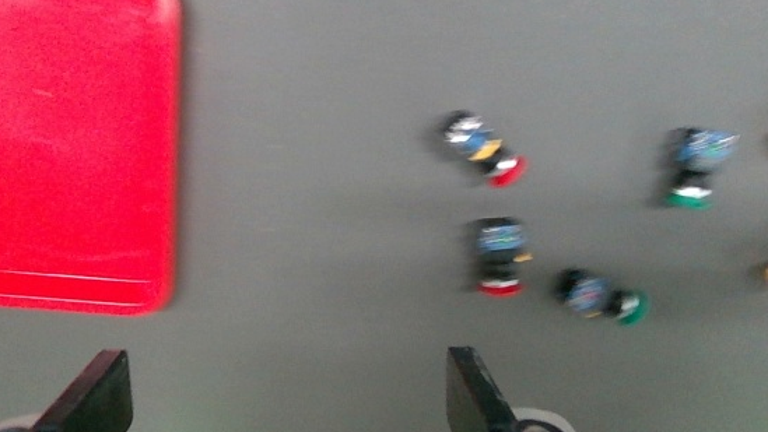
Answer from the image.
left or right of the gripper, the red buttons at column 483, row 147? In the photo, the red buttons at column 483, row 147 is found to the right of the gripper.
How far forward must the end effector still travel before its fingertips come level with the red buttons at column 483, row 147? In the gripper's forward direction, the gap from the tips to the red buttons at column 483, row 147 measures 345 millimetres.
